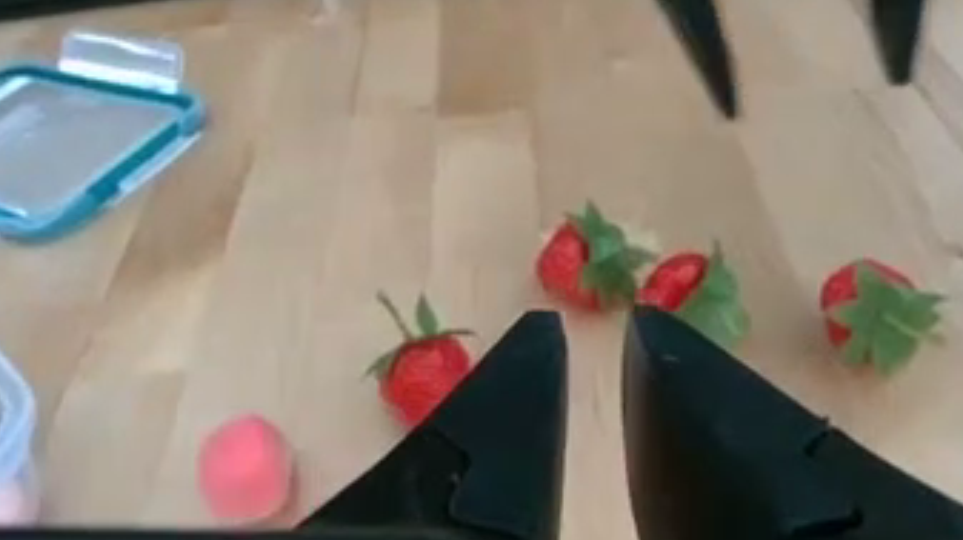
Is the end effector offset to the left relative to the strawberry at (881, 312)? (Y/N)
Y
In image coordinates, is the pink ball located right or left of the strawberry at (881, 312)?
Left
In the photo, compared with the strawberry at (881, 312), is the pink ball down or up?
Down
